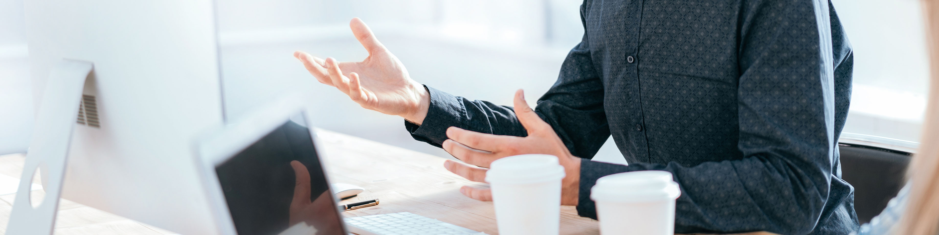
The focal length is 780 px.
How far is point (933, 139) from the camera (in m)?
0.787
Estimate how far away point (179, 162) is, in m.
1.153
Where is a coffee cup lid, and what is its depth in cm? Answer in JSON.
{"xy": [636, 187], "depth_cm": 81.2}
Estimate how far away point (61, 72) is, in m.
1.162
